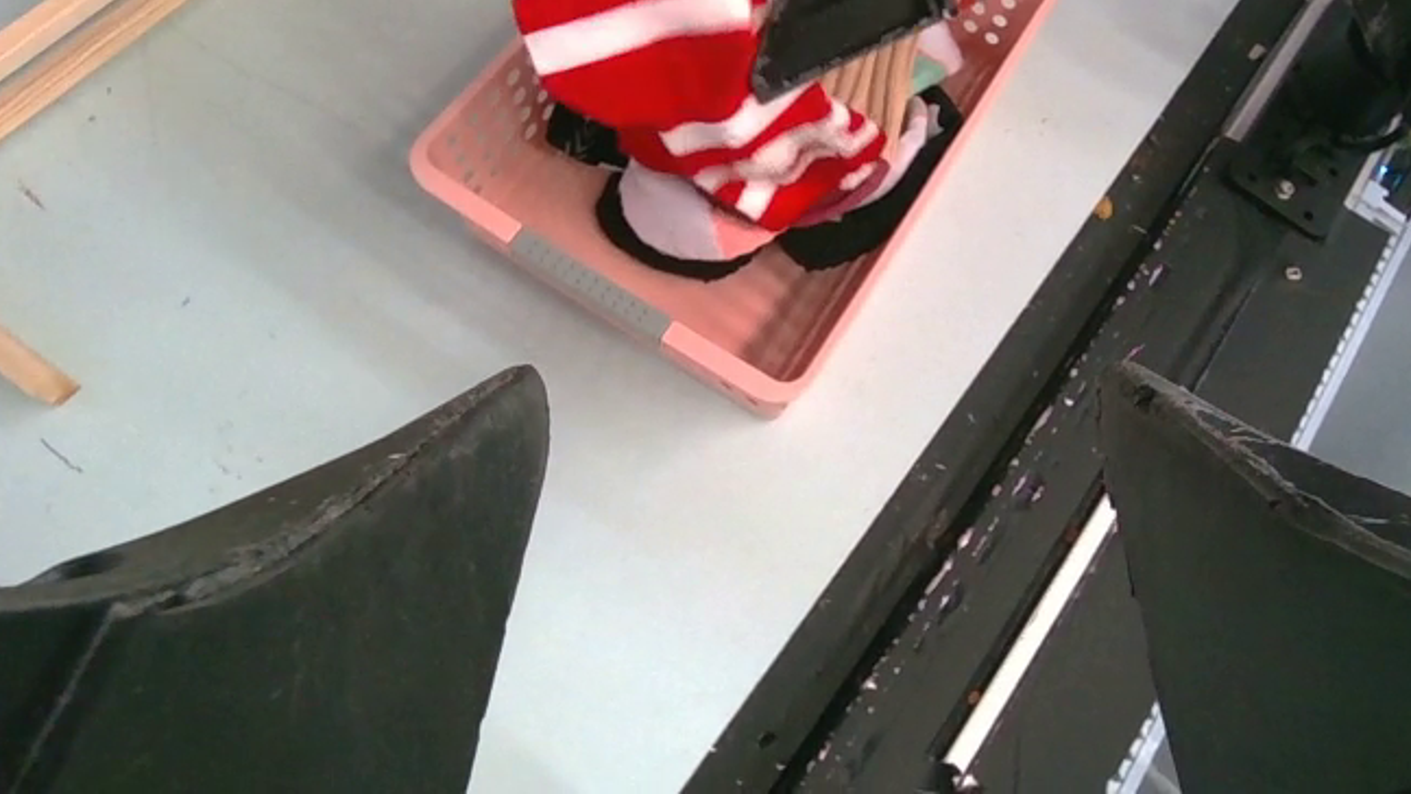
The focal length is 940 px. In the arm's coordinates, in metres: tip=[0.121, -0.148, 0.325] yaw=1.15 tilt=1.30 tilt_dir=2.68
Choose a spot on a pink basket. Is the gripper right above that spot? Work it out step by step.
Pink basket: pixel (753, 326)
Going straight down, the gripper lands at: (735, 587)
Error right in the picture ≈ 0.004 m
Error up in the picture ≈ 0.130 m
Picture right, in the arm's axes = (cos(yaw), sin(yaw)) = (cos(1.15), sin(1.15)) = (0.408, 0.913)
Picture up, in the arm's axes = (-sin(yaw), cos(yaw)) = (-0.913, 0.408)
Move = error right × picture right + error up × picture up = 0.004 × (0.408, 0.913) + 0.130 × (-0.913, 0.408) = (-0.117, 0.057) m
New position = tip + move = (0.121, -0.148) + (-0.117, 0.057) = (0.004, -0.091) m
Length of the move = √((-0.117)² + 0.057²) = 0.130 m
Lined up (within 0.02 m)? 0.130 ≥ 0.02, so no
